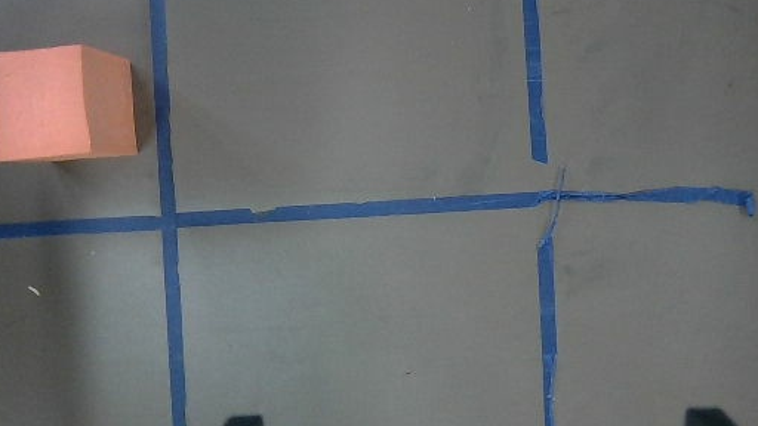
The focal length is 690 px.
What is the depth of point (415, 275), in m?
0.45
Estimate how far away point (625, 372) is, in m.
0.44
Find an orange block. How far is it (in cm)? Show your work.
Pixel: (58, 101)
Edge pixels: (56, 48), (64, 158)
Size in the image = √((64 − 56)² + (158 − 48)²) = 110 px
Actual size ≈ 6.3 cm
Depth = focal length × actual size ÷ size in the image = 690 × 6.3 ÷ 110 = 39.5 cm
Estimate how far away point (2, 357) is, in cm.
45.4
